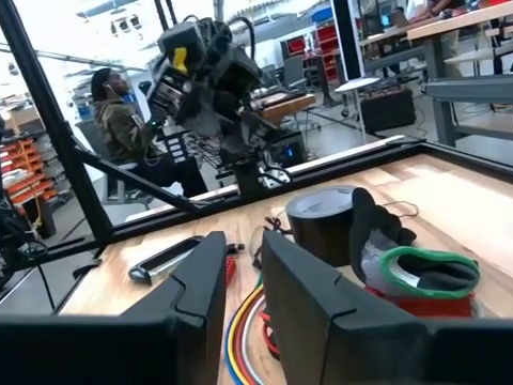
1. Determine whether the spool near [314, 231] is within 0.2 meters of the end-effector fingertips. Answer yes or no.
No
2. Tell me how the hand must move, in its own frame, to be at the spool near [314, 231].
Right 0.119 meters, then down 0.145 meters, then forward 0.292 meters
